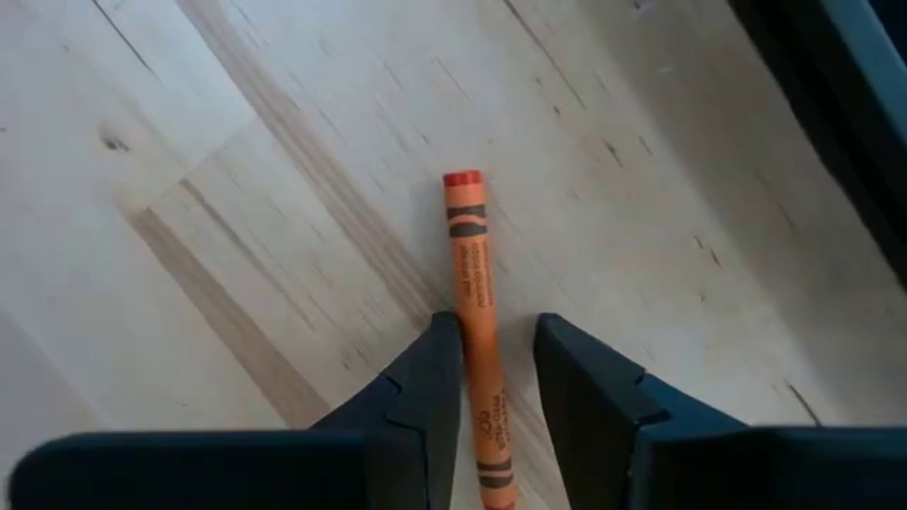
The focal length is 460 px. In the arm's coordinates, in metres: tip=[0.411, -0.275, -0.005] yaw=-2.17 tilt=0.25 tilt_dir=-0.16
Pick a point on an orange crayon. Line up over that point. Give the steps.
Orange crayon: at (475, 333)
Going straight down, the gripper lands at: (506, 332)
Gap right in the image ≈ -0.007 m
Gap up in the image ≈ 0.003 m
Image right, in the arm's axes = (cos(yaw), sin(yaw)) = (cos(-2.17), sin(-2.17)) = (-0.564, -0.826)
Image up, in the arm's axes = (-sin(yaw), cos(yaw)) = (0.826, -0.564)
Move = gap right × image right + gap up × image up = -0.007 × (-0.564, -0.826) + 0.003 × (0.826, -0.564) = (0.006, 0.004) m
Goal = tip + move = (0.411, -0.275) + (0.006, 0.004) = (0.417, -0.271) m
Distance to move = √(0.006² + 0.004²) = 0.007 m
Already lined up (within 0.02 m)? 0.007 < 0.02, so yes
